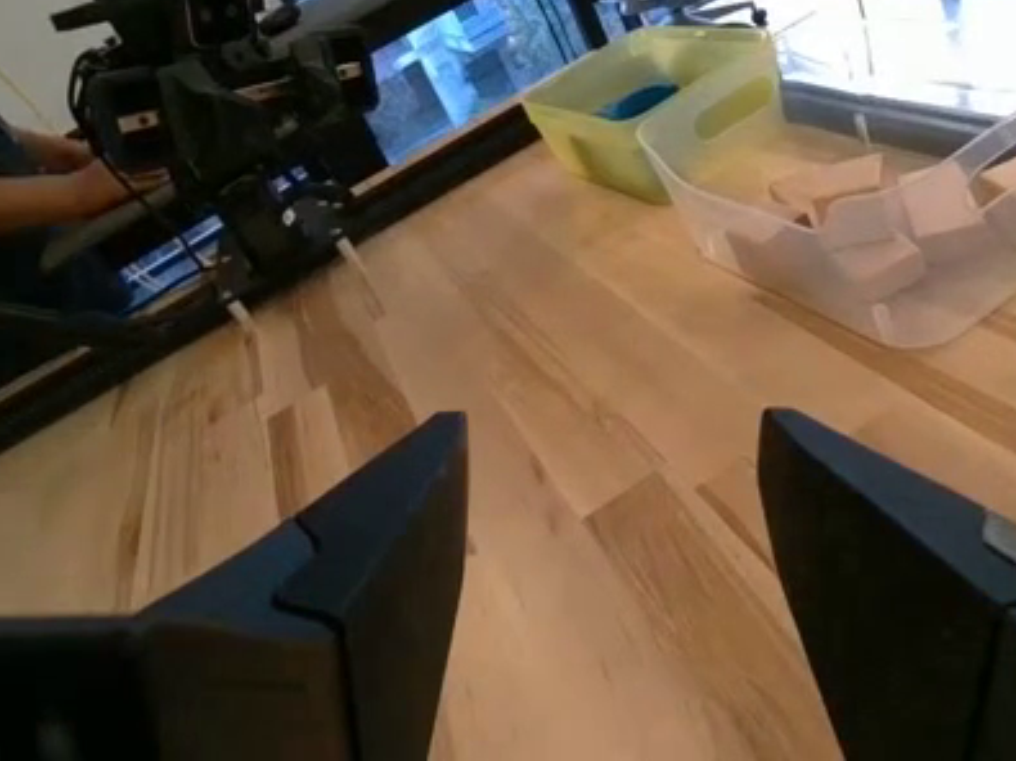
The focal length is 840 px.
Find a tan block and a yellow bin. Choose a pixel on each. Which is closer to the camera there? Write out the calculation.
Tan block: at (945, 217), depth ≈ 31.5 cm
Yellow bin: at (675, 55), depth ≈ 66.9 cm
Comparison: 31.5 < 66.9
Closer: tan block
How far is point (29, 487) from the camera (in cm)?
62.0
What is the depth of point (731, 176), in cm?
55.6
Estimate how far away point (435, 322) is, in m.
0.560
